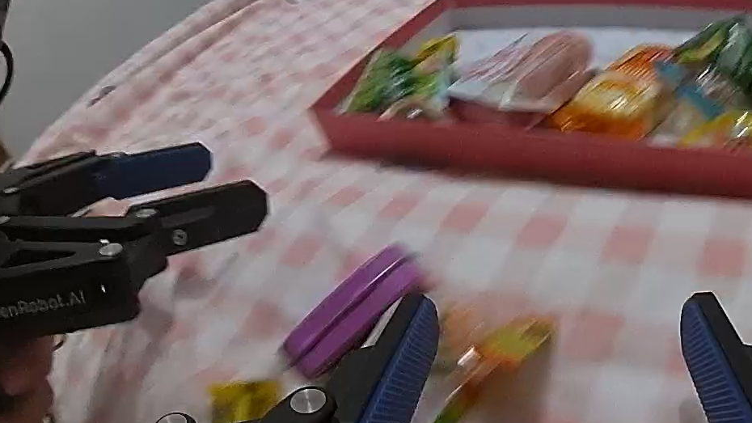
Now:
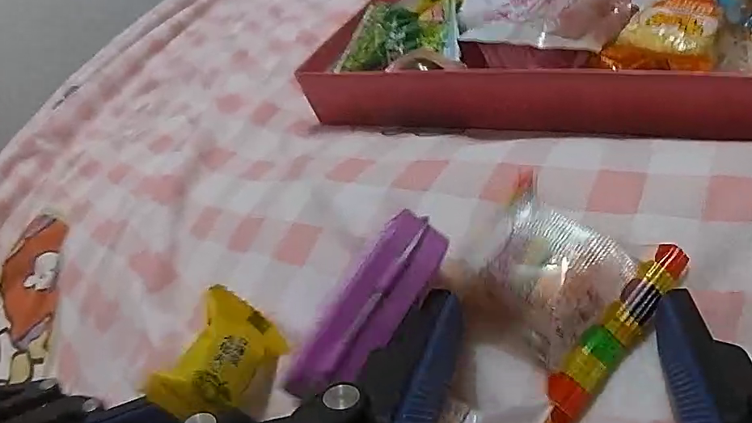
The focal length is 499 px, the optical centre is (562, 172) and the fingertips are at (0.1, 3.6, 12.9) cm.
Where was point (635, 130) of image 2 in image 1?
[573, 180]
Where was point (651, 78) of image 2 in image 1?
[585, 143]
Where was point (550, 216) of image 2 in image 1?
[487, 249]
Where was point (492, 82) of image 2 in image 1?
[461, 137]
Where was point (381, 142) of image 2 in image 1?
[374, 175]
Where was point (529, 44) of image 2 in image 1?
[494, 104]
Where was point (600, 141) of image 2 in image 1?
[541, 189]
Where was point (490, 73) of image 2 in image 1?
[461, 128]
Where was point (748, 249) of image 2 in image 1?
[628, 290]
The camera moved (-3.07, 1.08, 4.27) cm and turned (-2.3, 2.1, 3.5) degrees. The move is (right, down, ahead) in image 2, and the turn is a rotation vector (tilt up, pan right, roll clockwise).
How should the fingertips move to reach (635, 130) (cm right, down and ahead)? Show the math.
In image 1: (573, 180)
Lens distortion: small
Corrected for the turn = (573, 180) rotated by (2.3, -2.1, -3.5) degrees = (555, 160)
Disparity in x = 555 − 635 = -80 px
Pixels from centre = 555 − 562 = -7 px
Depth = (focal length × move right − pixels from centre × move ahead) / disparity = (499 × (-3.07) − (-7) × 4.27) / (-80) = (-1531.93 − (-29.89)) / (-80) = -1502.04 / (-80) = 18.8 cm
Right of the camera = (x − centre x) × depth / focal length = (635 − 562) × 18.8 / 499 = 2.8 cm
Down from the camera = (y − centre y) × depth / focal length = (130 − 172) × 18.8 / 499 = -1.6 cm
Offset = (right, down, depth) − fingertips = (2.8, -1.6, 18.8) − (0.1, 3.6, 12.9) = (2.7, -5.2, 5.9) cm
Is that point where the fingertips would close? no
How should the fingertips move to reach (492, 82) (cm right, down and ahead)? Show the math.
In image 1: (461, 137)
Lens distortion: small
Corrected for the turn = (461, 137) rotated by (2.3, -2.1, -3.5) degrees = (439, 123)
Disparity in x = 439 − 492 = -53 px
Pixels from centre = 439 − 562 = -123 px
Depth = (focal length × move right − pixels from centre × move ahead) / disparity = (499 × (-3.07) − (-123) × 4.27) / (-53) = (-1531.93 − (-525.21)) / (-53) = -1006.72 / (-53) = 19.0 cm
Right of the camera = (x − centre x) × depth / focal length = (492 − 562) × 19.0 / 499 = -2.7 cm
Down from the camera = (y − centre y) × depth / focal length = (82 − 172) × 19.0 / 499 = -3.4 cm
Offset = (right, down, depth) − fingertips = (-2.7, -3.4, 19.0) − (0.1, 3.6, 12.9) = (-2.8, -7.0, 6.1) cm
Is that point where the fingertips would close? no
